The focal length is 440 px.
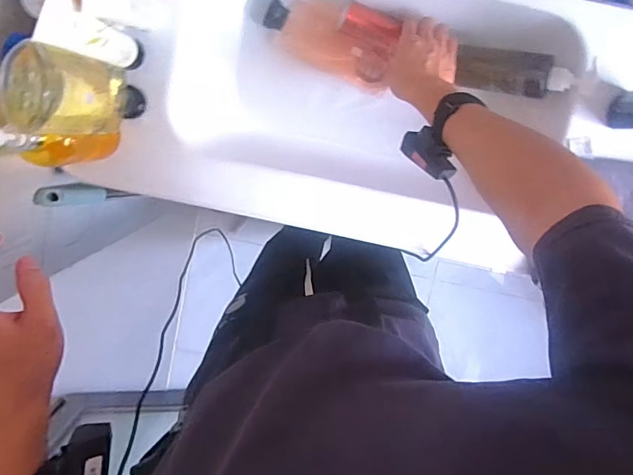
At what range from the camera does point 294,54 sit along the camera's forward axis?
2.123 ft

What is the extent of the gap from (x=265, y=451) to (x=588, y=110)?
0.566 metres

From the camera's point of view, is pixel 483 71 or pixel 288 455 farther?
pixel 483 71

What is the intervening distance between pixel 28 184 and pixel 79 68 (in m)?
0.177

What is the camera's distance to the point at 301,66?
0.654m

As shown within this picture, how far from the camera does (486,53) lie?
0.574 m

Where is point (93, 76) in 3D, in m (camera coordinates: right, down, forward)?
(-0.252, -0.186, 0.491)

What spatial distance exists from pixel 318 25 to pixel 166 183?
0.320 metres

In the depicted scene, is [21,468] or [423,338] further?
[423,338]

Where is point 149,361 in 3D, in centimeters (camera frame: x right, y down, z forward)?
(-50.1, 36.1, 141.5)

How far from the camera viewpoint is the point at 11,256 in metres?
0.583

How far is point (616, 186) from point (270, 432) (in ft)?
1.825

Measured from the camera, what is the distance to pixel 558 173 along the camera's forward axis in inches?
13.58

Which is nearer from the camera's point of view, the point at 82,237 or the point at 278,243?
the point at 82,237

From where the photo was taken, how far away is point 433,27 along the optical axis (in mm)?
564

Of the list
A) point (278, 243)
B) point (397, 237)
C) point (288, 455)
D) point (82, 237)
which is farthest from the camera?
point (278, 243)

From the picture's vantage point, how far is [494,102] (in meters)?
0.624

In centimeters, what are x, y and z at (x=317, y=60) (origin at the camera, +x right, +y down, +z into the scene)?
(0.3, -27.8, 65.0)

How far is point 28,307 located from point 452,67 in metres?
0.532

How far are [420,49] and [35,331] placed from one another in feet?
1.651

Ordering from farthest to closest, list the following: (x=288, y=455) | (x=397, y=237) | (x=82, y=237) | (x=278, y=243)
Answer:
(x=278, y=243) > (x=82, y=237) > (x=397, y=237) > (x=288, y=455)

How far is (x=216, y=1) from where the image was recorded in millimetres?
609

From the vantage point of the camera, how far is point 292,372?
38.1 centimetres
